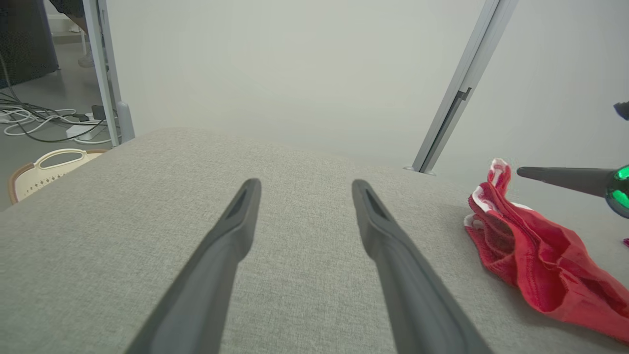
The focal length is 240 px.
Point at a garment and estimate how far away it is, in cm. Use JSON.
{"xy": [536, 260], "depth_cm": 21.1}
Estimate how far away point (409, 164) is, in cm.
75.8
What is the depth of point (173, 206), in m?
0.268
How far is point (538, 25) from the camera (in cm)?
54.3
